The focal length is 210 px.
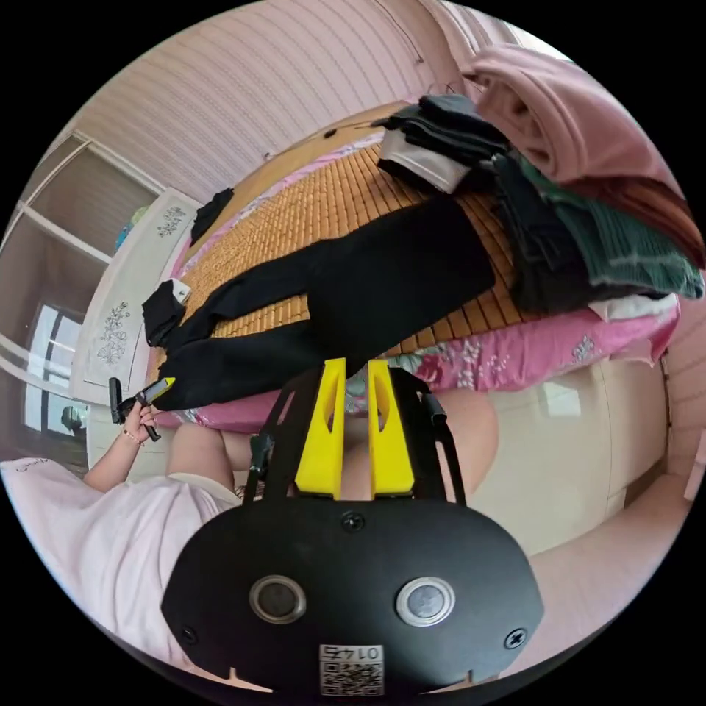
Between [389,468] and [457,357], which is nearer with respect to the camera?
[389,468]

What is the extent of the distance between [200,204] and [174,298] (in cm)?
140.6

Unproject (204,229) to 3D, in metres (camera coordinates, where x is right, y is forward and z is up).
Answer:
(-1.037, 1.030, 0.908)

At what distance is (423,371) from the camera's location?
0.844 feet

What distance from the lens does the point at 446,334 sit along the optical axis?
0.24m

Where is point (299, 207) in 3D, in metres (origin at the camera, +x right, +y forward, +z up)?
(-0.168, 0.513, 0.465)

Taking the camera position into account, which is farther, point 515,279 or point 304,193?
point 304,193

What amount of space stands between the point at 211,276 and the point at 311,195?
0.49 metres

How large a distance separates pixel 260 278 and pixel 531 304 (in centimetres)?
52.9

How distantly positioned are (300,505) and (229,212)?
1.46 metres

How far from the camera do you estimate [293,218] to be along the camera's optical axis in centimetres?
50.0

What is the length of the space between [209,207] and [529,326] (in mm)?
1924

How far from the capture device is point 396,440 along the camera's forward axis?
72mm

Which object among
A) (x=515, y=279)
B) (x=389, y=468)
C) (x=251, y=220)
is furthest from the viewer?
(x=251, y=220)

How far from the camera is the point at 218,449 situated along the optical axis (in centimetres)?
49.0

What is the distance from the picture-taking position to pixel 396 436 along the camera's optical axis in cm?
7.3

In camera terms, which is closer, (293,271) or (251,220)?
(293,271)

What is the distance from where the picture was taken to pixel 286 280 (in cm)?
40.4

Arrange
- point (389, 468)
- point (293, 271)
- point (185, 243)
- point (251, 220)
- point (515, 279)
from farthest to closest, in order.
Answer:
point (185, 243) → point (251, 220) → point (293, 271) → point (515, 279) → point (389, 468)

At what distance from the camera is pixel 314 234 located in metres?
0.42

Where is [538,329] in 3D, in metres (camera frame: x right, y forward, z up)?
(0.230, 0.196, 0.040)

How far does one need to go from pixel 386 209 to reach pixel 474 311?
28.6 centimetres

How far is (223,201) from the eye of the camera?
104.5 centimetres
